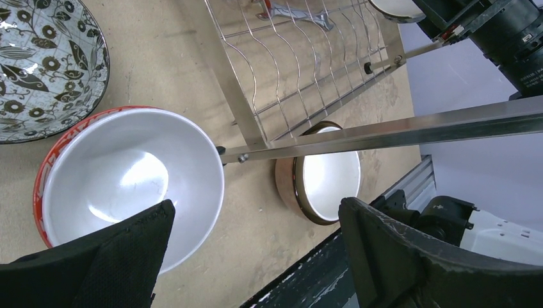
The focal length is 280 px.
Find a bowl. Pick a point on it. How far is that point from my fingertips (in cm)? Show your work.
Where the fingertips would meet: at (261, 203), depth ≈ 14.8 cm
Bowl: at (140, 160), depth ≈ 21.1 cm
Ahead = object depth − fingertip depth = 21.1 − 14.8 = 6.3 cm
Right of the fingertips ≈ -9.6 cm
Down from the fingertips ≈ -2.2 cm
Total distance = √(ahead² + right² + down²) = √(6.3² + (-9.6)² + (-2.2)²) = 11.7 cm
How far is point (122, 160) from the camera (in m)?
0.202
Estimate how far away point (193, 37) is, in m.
0.302
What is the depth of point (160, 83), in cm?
27.6
